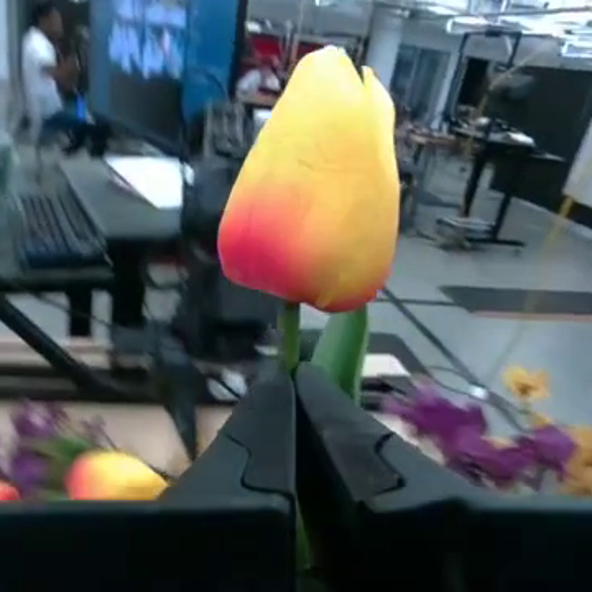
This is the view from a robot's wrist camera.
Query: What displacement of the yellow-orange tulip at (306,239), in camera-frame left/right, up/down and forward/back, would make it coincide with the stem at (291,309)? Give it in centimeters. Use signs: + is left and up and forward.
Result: 0.1, -1.2, 1.5
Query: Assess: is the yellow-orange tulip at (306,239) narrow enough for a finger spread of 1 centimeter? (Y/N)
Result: N
